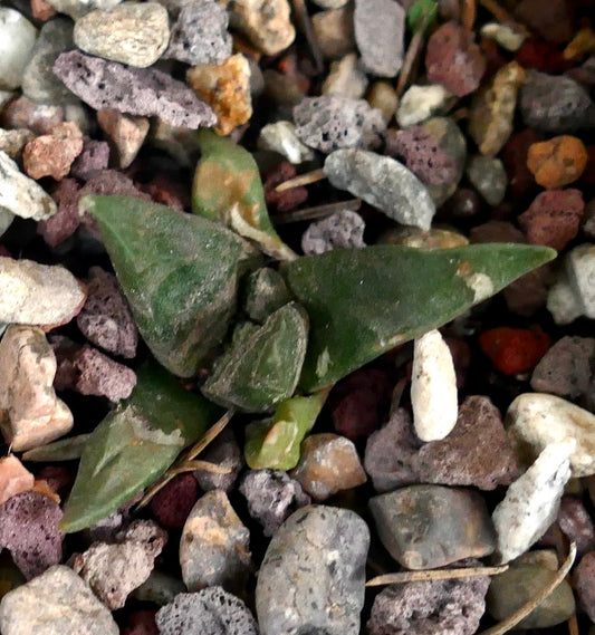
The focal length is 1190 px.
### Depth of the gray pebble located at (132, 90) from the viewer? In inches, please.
Approximately 4 inches.

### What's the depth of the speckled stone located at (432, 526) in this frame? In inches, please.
It's 4 inches away.

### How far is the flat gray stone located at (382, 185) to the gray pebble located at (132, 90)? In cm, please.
The distance is about 2 centimetres.

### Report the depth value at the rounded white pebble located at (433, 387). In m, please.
I'd say 0.09 metres.

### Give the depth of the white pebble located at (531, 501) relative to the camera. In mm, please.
Around 91 millimetres.

